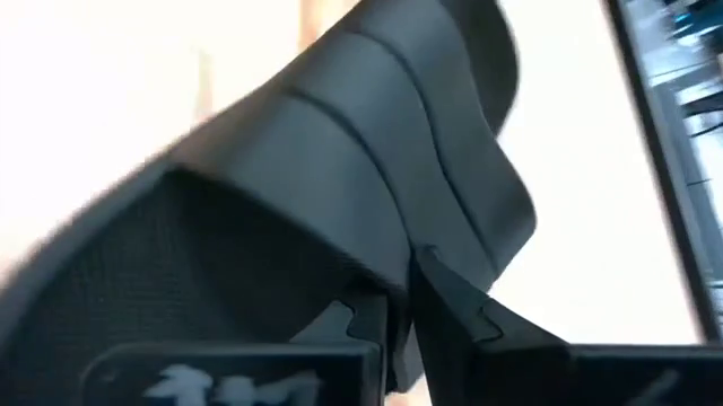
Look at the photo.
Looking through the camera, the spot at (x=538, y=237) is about 22 cm away.
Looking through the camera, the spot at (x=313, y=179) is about 10 cm away.
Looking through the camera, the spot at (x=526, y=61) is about 25 cm away.
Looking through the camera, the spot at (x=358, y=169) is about 10 cm away.
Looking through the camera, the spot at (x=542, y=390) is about 4 cm away.
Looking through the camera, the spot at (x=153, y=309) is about 10 cm away.
